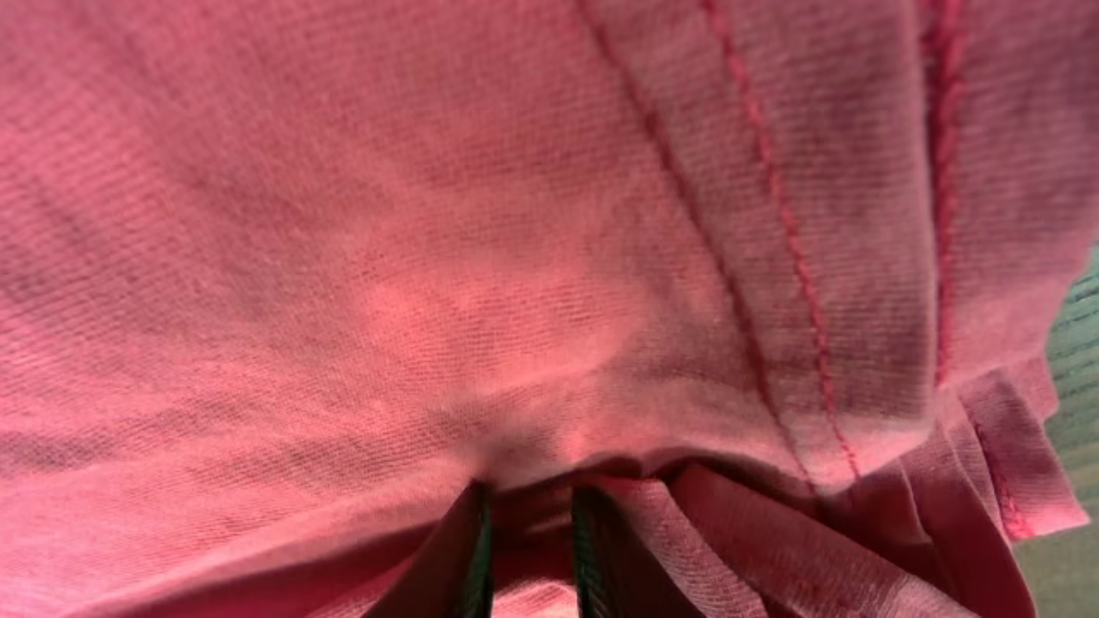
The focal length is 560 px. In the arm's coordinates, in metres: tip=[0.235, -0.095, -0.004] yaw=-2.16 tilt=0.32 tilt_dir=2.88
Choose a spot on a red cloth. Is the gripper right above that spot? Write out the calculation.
Red cloth: at (433, 246)
Going straight down, the gripper lands at: (541, 491)
Offset right in the image ≈ -0.012 m
Offset up in the image ≈ 0.054 m
Image right, in the arm's axes = (cos(yaw), sin(yaw)) = (cos(-2.16), sin(-2.16)) = (-0.556, -0.831)
Image up, in the arm's axes = (-sin(yaw), cos(yaw)) = (0.831, -0.556)
Move = offset right * image right + offset up * image up = -0.012 * (-0.556, -0.831) + 0.054 * (0.831, -0.556) = (0.052, -0.020) m
New position = tip + move = (0.235, -0.095) + (0.052, -0.020) = (0.287, -0.115) m
Distance to move = sqrt(0.052^2 + (-0.020)^2) = 0.056 m
Lined up (within 0.02 m)? 0.056 >= 0.02, so no
